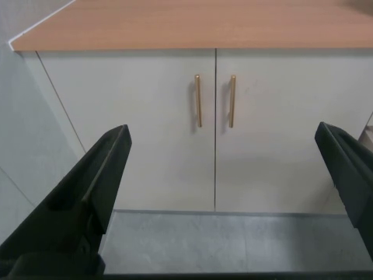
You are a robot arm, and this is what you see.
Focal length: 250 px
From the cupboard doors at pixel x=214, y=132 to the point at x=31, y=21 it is 0.525 metres.
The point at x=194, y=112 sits 0.656 metres from the camera.
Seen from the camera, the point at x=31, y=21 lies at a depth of 0.628 metres.
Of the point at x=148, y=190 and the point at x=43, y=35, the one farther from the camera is the point at x=148, y=190.
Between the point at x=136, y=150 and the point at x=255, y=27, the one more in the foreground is the point at x=255, y=27.
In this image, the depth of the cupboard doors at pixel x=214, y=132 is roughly 0.695 metres.
